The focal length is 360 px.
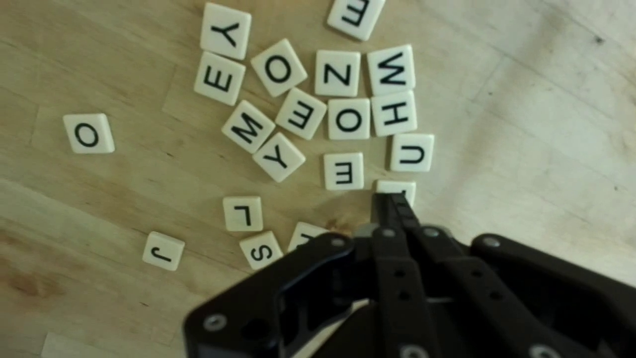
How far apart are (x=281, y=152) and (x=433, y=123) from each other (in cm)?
7.2

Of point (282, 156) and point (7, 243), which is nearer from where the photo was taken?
point (282, 156)

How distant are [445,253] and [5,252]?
230 millimetres

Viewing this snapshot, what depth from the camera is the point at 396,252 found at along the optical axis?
4.52 inches

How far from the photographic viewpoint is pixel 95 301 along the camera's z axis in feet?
0.70

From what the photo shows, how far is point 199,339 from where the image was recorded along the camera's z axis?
80 mm

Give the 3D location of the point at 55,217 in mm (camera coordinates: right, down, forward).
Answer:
(-139, 19, 191)

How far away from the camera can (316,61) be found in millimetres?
157

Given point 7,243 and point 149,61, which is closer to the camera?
point 149,61

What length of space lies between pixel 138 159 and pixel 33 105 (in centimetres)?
5.1

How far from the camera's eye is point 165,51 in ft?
0.52

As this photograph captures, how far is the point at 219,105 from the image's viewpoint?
0.17 metres

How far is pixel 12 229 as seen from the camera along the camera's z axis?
0.640ft

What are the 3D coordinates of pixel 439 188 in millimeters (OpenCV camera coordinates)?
(59, 4, 182)

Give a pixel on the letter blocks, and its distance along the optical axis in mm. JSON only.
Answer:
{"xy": [349, 120], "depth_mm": 165}

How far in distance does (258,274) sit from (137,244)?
0.12 meters

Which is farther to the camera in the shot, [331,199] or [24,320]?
[24,320]

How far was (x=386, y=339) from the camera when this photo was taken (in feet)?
0.24
